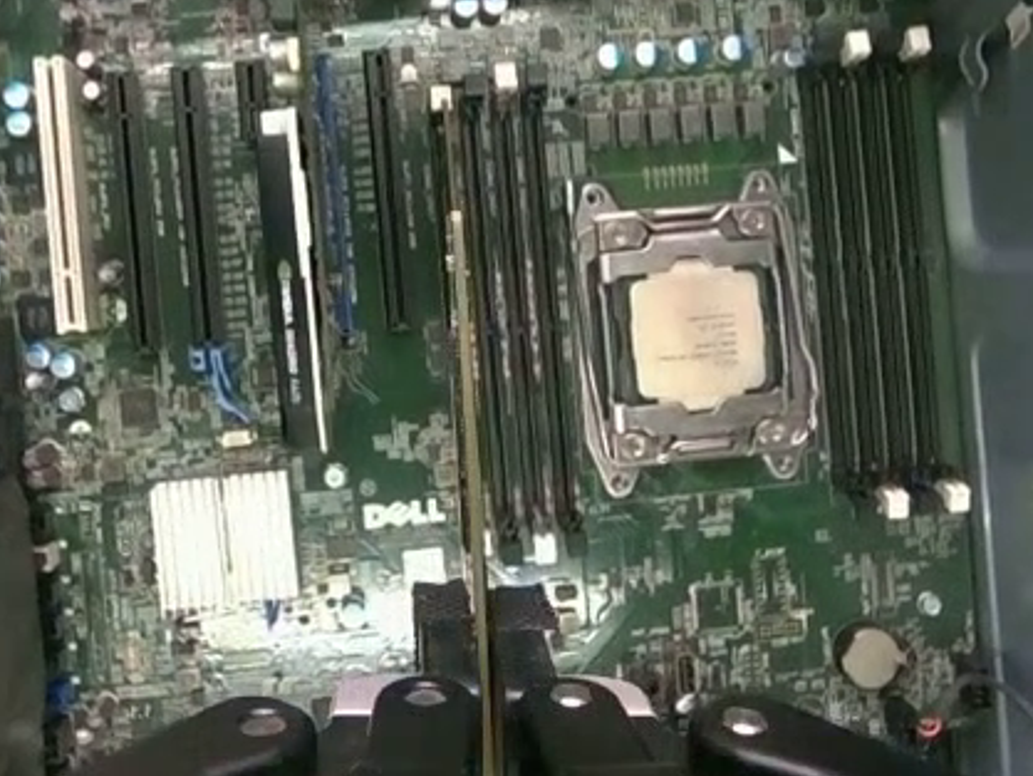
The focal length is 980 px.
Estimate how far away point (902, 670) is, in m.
0.33
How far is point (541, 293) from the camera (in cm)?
32.2
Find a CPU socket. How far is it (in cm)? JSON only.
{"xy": [694, 353], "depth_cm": 31.9}
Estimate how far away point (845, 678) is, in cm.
32.8
